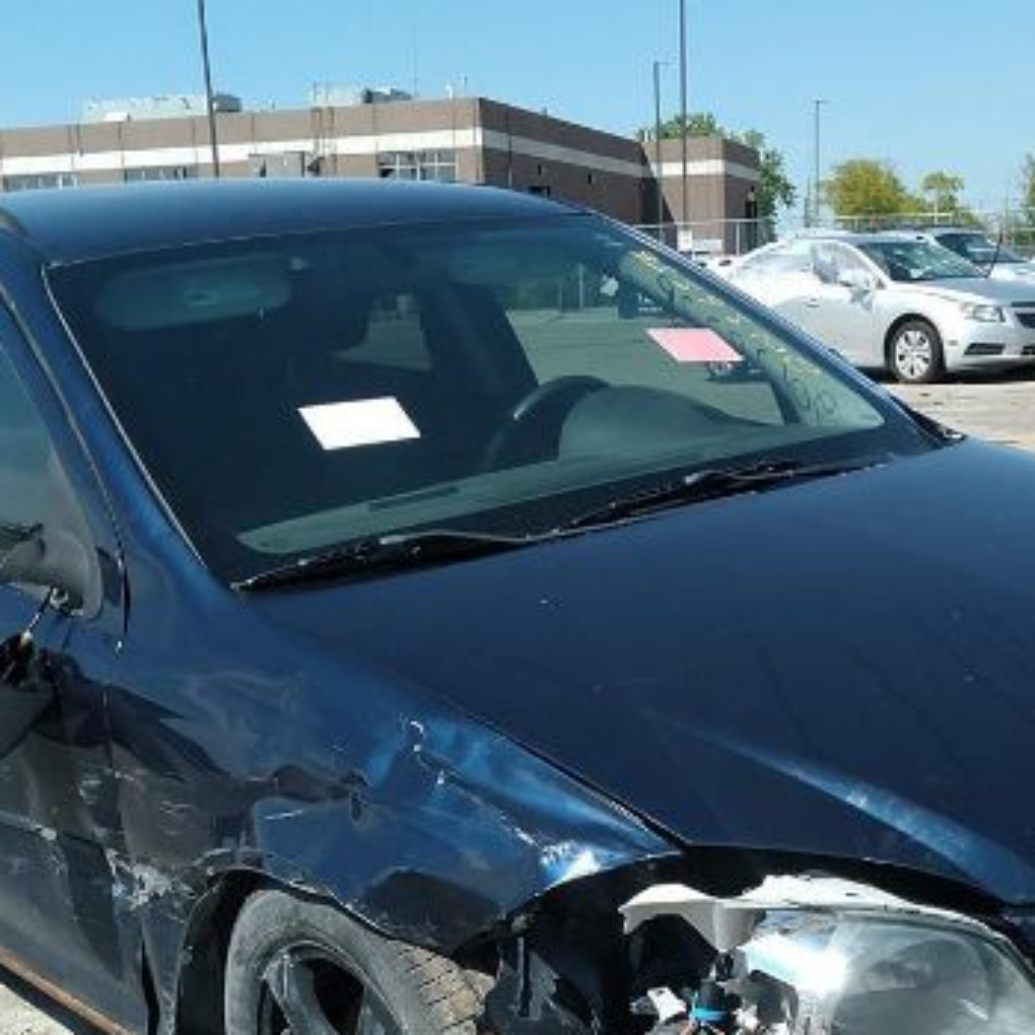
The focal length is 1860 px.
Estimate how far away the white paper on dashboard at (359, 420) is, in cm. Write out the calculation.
Edge pixels: (309, 431), (412, 419)
Physical size ≈ 17.9 cm
Size in the image = √((412 - 309)² + (431 - 419)²) = 104 px
Depth = focal length × physical size / size in the image = 1860 × 17.9 / 104 = 320.1 cm
